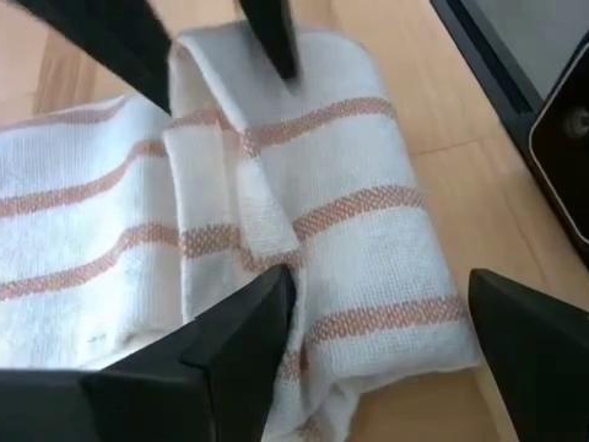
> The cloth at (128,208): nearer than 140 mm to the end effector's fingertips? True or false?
true
